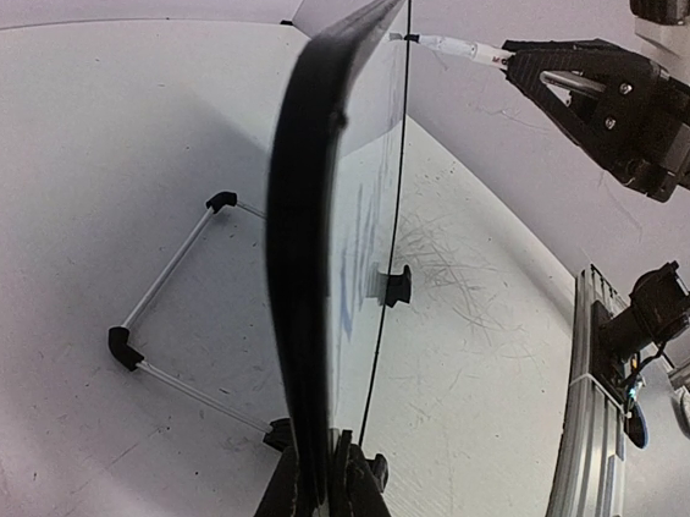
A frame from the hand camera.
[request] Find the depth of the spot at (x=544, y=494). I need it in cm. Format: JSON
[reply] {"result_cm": 29.4}
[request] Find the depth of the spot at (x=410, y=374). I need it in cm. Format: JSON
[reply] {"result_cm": 30.7}
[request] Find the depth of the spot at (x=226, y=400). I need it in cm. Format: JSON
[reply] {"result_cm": 21.8}
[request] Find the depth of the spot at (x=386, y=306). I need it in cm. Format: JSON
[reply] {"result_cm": 34.2}
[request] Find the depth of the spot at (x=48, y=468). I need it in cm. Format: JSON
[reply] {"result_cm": 14.1}
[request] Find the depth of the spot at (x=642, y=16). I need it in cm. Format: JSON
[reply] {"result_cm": 16.3}
